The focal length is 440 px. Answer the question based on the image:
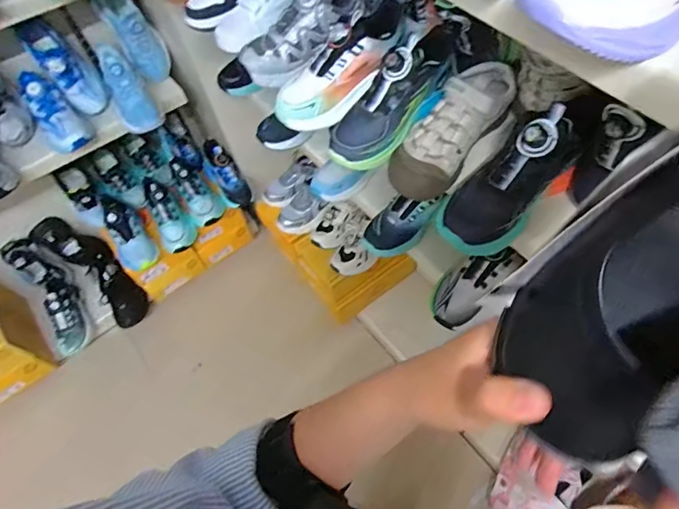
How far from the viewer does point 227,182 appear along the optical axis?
4.726ft

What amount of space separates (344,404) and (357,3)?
0.641 metres

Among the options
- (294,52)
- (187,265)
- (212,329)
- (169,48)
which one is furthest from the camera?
(212,329)

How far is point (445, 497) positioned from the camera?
1.212 metres

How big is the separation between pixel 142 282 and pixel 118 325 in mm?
254

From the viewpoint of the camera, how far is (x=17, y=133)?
3.603 feet

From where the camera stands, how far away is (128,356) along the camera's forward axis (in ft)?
5.486

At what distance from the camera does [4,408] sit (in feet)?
4.973

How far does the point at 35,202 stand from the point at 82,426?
809 mm

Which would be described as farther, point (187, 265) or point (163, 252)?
point (187, 265)

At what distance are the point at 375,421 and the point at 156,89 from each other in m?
1.155

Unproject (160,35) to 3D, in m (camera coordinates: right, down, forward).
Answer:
(-0.457, -0.569, 1.177)

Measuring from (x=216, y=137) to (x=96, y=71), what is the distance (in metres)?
0.405

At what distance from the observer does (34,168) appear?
44.18 inches

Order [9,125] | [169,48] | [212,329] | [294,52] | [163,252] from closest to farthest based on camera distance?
[294,52]
[9,125]
[169,48]
[163,252]
[212,329]

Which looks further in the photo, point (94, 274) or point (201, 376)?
point (201, 376)

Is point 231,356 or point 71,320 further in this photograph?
point 231,356

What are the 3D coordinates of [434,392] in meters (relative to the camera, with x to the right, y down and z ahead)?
(0.051, 0.073, 0.232)

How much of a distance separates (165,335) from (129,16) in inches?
42.70

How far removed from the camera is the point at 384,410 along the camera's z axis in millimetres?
268

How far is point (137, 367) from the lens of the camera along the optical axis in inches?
67.26

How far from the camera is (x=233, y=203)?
4.789ft

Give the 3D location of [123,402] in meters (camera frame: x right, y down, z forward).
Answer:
(-0.776, 0.535, 1.716)
